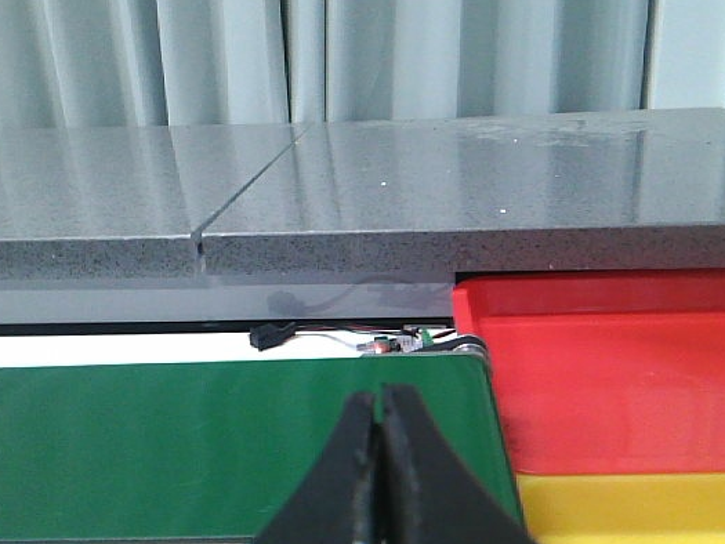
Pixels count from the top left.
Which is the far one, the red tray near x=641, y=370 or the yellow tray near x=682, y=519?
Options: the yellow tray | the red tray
the red tray

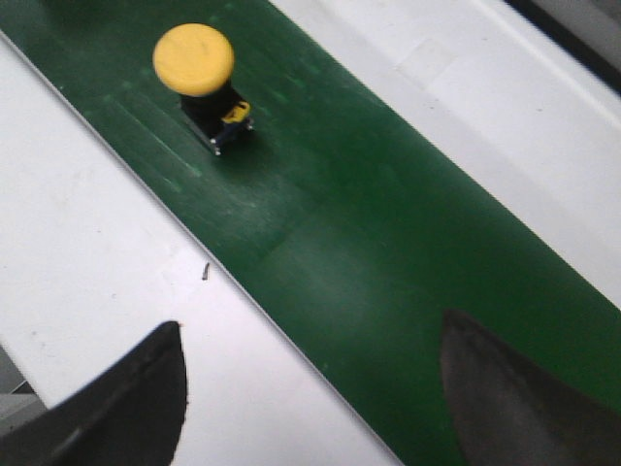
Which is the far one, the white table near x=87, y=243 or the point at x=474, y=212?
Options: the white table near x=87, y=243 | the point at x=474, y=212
the white table near x=87, y=243

